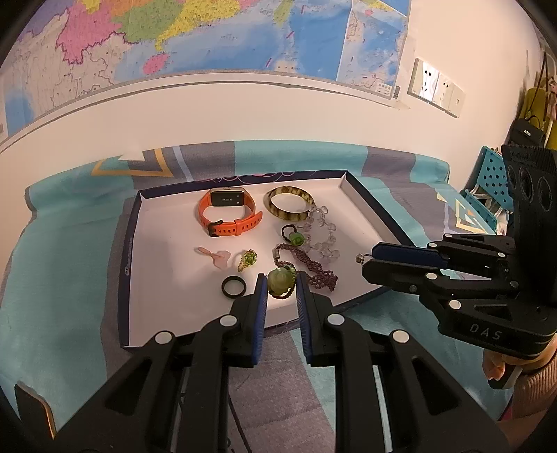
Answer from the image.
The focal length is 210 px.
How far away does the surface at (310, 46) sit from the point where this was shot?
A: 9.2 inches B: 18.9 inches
A
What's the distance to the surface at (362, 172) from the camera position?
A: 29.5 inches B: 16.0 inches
B
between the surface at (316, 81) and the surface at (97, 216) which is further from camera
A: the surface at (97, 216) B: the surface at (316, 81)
B
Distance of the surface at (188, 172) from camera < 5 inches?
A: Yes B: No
B
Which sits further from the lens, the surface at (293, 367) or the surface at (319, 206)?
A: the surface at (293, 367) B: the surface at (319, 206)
B
